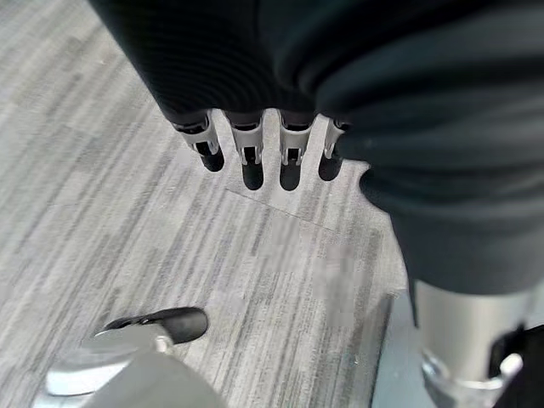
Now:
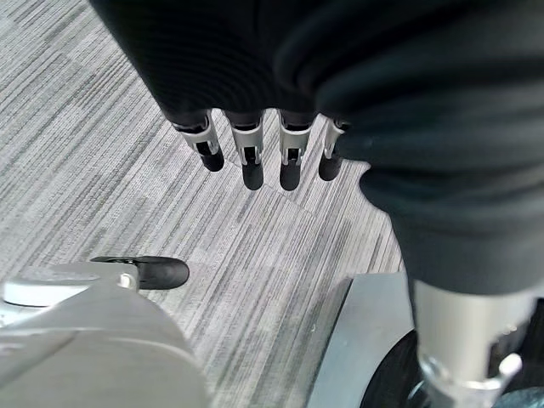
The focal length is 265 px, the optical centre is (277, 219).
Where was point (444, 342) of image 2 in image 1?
on the gripper
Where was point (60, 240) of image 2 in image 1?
[78, 307]
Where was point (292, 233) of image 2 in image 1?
[314, 255]
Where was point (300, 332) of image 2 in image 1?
[342, 367]
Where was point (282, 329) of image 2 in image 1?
[320, 366]
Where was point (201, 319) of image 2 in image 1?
[229, 369]
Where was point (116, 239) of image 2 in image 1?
[131, 297]
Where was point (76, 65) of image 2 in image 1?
[73, 132]
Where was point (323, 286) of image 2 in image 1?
[359, 309]
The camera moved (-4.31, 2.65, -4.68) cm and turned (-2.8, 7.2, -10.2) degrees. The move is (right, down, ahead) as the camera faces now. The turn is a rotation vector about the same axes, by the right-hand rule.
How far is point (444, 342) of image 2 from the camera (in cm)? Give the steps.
Match in image 1: it moves with the camera, so can't triangulate
Estimated depth ≈ 7.1 cm
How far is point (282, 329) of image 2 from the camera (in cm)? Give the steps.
Match in image 1: (320, 366)
Lens distortion: small
Corrected for the turn = (320, 366) rotated by (2.8, -7.2, 10.2) degrees = (261, 351)
Parallax in y = 351 - 329 = 22 px
Pixels from centre = 351 - 219 = 132 px
Depth = (focal length × move down - pixels from centre × move ahead) / parallax = (265 × 2.65 - 132 × (-4.68)) / 22 = (702.25 - (-617.76)) / 22 = 1320.01 / 22 = 60.0 cm
